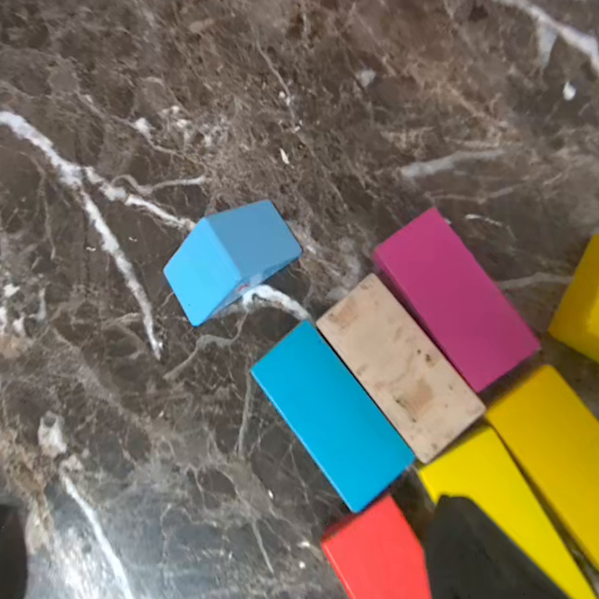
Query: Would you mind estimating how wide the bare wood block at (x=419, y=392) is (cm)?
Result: 2.9cm
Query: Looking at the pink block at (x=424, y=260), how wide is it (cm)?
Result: 3.0cm
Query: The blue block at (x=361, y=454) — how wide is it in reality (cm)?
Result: 2.9cm
